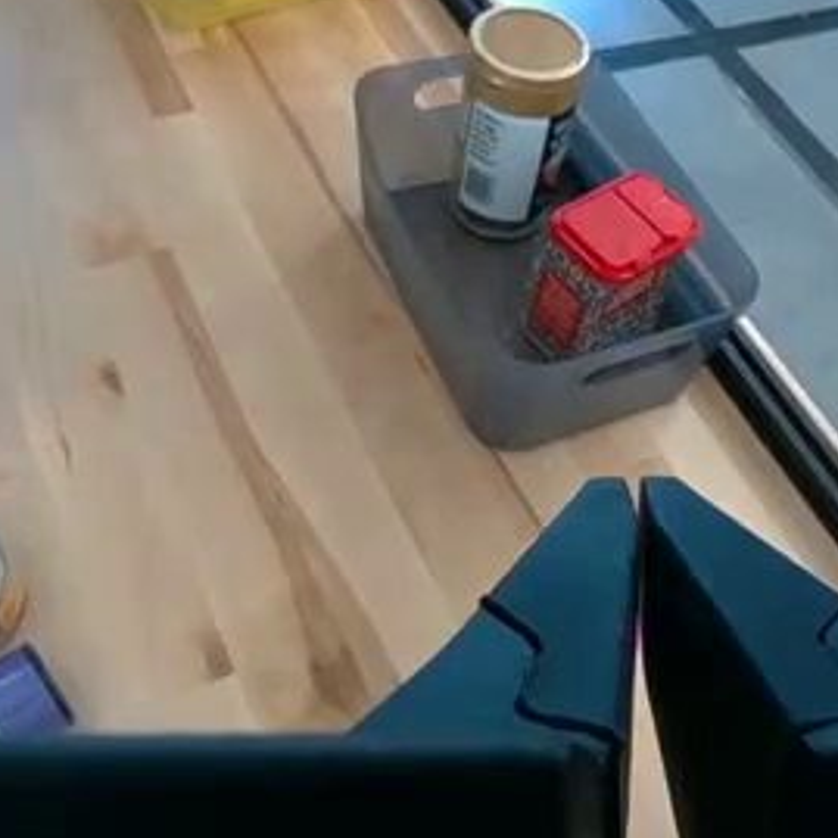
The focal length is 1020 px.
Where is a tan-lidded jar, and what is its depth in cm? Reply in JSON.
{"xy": [534, 51], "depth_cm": 48.5}
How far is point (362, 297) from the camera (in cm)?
52.3
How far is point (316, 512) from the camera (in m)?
0.45
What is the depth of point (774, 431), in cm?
51.4
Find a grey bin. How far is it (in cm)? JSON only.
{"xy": [534, 397], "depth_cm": 44.5}
